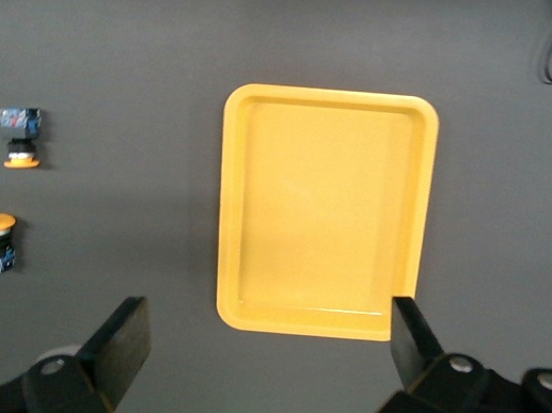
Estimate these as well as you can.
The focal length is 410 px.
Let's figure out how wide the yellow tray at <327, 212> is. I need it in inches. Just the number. 10.5
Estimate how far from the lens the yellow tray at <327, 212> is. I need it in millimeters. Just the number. 559
